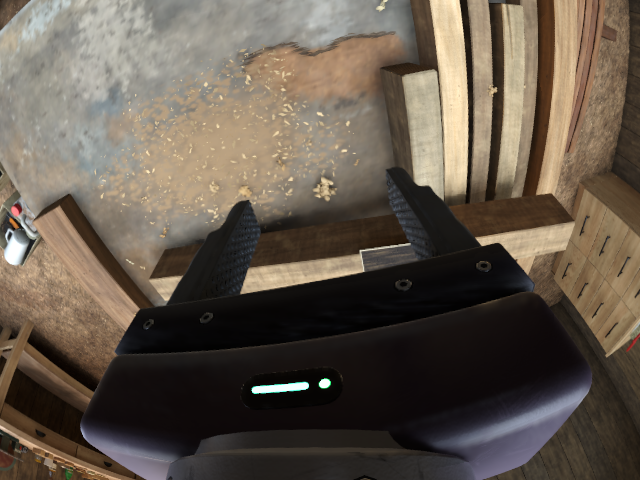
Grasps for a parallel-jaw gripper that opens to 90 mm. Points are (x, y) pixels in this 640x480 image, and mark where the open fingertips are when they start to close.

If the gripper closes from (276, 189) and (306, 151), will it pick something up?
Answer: No

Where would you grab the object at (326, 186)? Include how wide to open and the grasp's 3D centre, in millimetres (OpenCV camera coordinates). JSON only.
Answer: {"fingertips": [[306, 193], [341, 182]], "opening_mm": 55, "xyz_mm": [6, -78, 449]}

